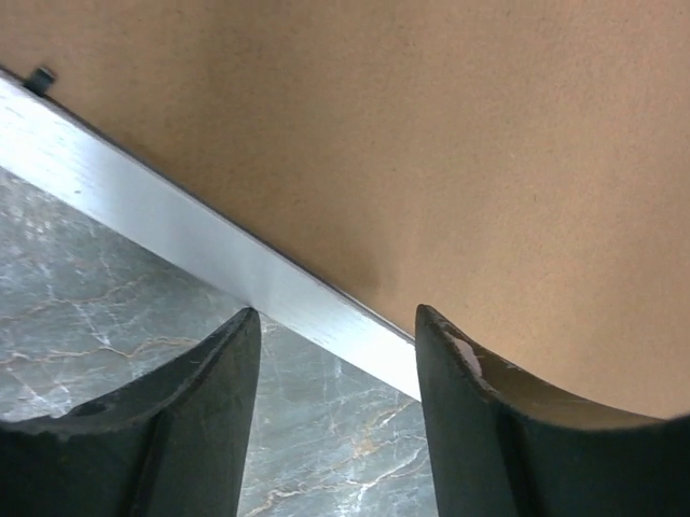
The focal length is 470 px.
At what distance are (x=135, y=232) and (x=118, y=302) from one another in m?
0.031

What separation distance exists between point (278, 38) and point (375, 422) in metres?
0.166

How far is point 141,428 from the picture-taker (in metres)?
0.061

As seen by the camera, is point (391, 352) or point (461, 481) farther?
point (391, 352)

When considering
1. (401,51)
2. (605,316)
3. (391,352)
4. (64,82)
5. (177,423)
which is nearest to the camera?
(177,423)

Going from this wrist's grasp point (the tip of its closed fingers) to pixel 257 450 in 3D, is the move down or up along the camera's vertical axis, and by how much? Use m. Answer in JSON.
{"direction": "down", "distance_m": 0.063}

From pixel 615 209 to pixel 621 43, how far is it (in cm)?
6.3

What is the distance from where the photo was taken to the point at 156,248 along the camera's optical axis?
13.8cm

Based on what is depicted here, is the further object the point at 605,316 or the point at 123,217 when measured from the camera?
the point at 605,316

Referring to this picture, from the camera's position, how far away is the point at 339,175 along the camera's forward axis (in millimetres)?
141

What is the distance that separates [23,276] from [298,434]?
122 mm

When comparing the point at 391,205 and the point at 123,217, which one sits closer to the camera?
the point at 123,217

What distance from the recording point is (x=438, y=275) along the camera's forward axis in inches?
6.67

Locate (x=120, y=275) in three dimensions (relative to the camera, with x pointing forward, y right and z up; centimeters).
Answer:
(14.8, -7.2, -0.5)

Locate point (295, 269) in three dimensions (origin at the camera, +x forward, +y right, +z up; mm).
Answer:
(150, -16, -4)

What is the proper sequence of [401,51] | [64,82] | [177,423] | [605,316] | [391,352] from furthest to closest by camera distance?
[605,316]
[391,352]
[401,51]
[64,82]
[177,423]

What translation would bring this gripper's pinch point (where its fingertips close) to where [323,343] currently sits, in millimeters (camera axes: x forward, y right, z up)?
(23, -5, -12)

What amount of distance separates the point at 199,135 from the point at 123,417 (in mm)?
81

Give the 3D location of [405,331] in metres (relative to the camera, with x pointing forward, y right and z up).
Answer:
(0.177, 0.023, -0.028)

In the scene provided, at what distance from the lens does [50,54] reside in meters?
0.108

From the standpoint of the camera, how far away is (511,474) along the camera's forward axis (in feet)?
0.213

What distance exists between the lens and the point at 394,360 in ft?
0.604

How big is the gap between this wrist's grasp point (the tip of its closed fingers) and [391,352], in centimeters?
4.1

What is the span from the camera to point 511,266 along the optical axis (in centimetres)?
17.9

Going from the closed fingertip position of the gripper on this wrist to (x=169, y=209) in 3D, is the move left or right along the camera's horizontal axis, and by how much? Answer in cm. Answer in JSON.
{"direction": "left", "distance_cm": 4.7}

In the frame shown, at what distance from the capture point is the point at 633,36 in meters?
0.157

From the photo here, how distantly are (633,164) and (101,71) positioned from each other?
0.185 metres
